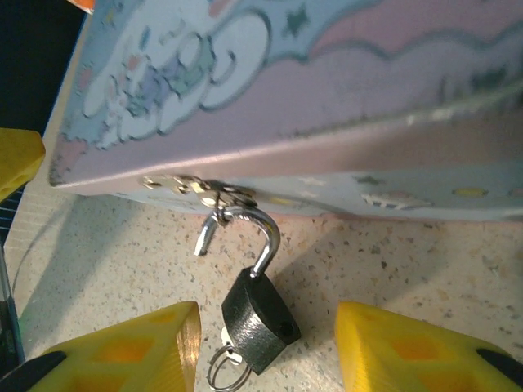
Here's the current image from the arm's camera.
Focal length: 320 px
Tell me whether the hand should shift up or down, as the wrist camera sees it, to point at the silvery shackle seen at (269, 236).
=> up
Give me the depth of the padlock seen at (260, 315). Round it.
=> roughly 0.11 meters
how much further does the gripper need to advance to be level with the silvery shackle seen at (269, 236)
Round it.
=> roughly 0.02 meters
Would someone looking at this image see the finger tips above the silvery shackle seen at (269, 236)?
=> no
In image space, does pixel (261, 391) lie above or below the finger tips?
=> below
